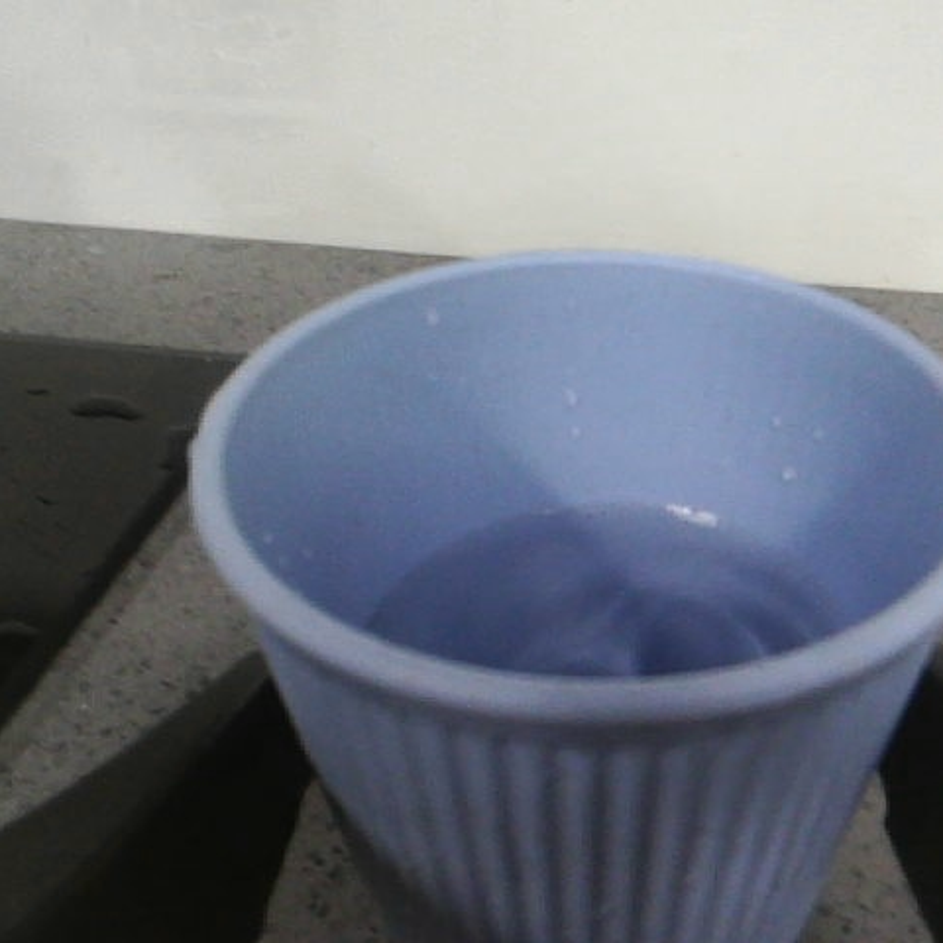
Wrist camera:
the pale blue ribbed cup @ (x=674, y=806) camera depth ... 6.8 centimetres
sideways offset of the pale blue ribbed cup from fingertips ... right 0.4 centimetres
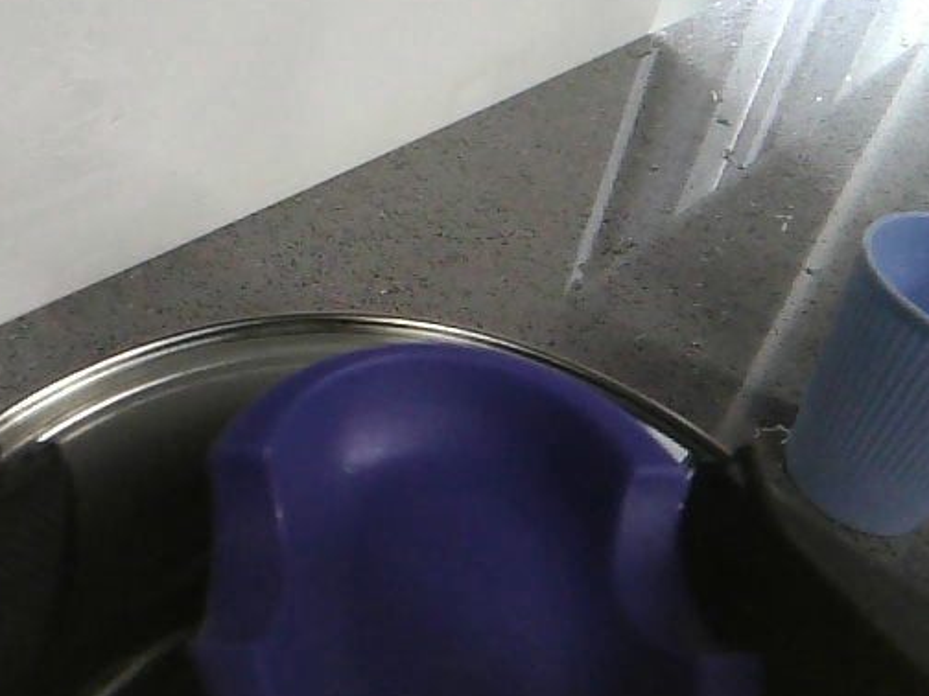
the pale blue ribbed cup camera depth ... 32.6 centimetres
sideways offset of the pale blue ribbed cup from fingertips ... right 18.0 centimetres
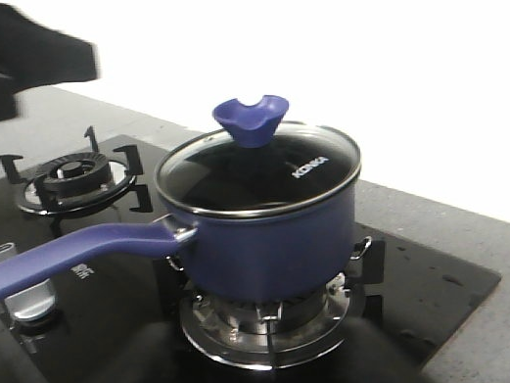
the pot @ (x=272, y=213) camera depth ... 33.0 centimetres
sideways offset of the pot from fingertips ... right 1.2 centimetres
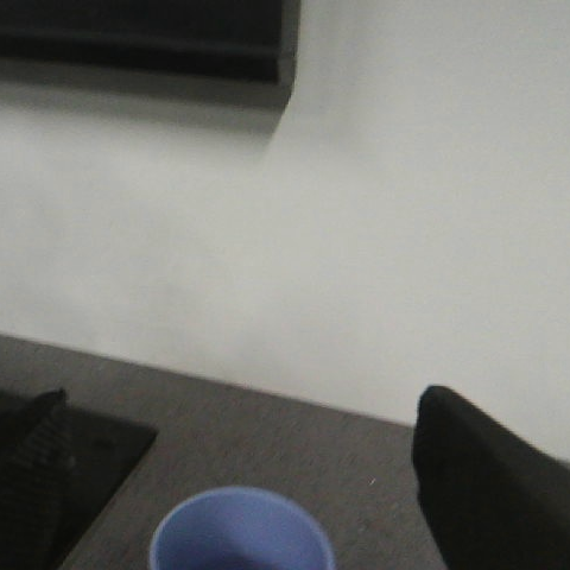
the pale blue ribbed cup camera depth ... 31.4 centimetres
sideways offset of the pale blue ribbed cup from fingertips ... left 0.9 centimetres
